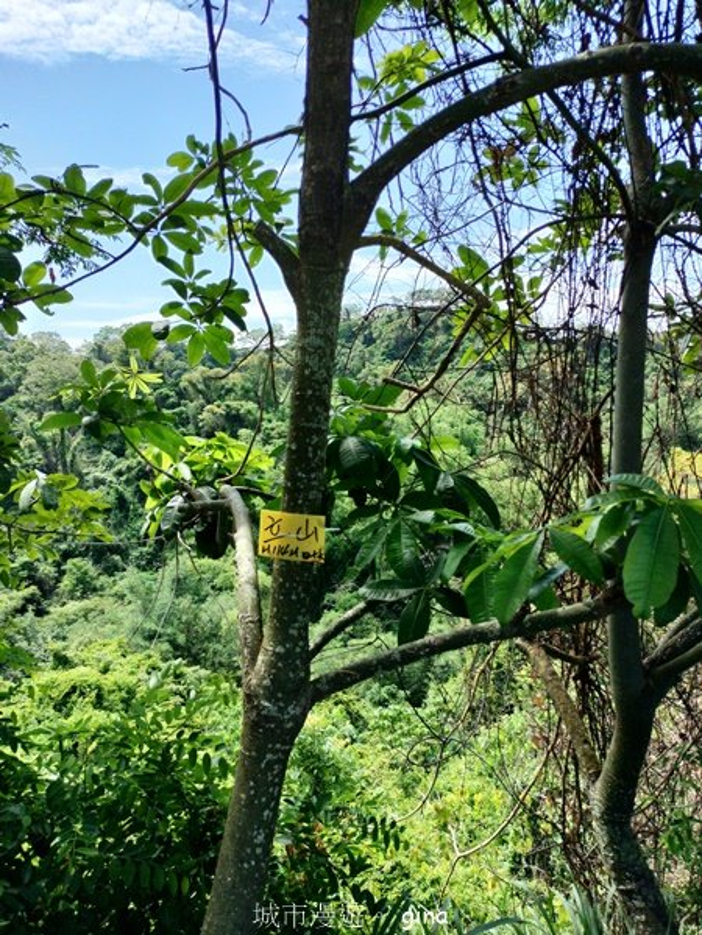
| width of the tree branch seen at 460,641 in scene | 0.04 m |
| the green leaf seen at 652,561 physical width | 0.08 m |
| the green leaf seen at 652,561 size along longest axis | 0.18 m |
| the green leaf seen at 652,561 distance from lens | 1.68 m |
| d(the yellow tag on branch seen at 292,536, the tree branch seen at 460,641) | 0.41 m |
| the yellow tag on branch seen at 292,536 depth estimate | 2.01 m |
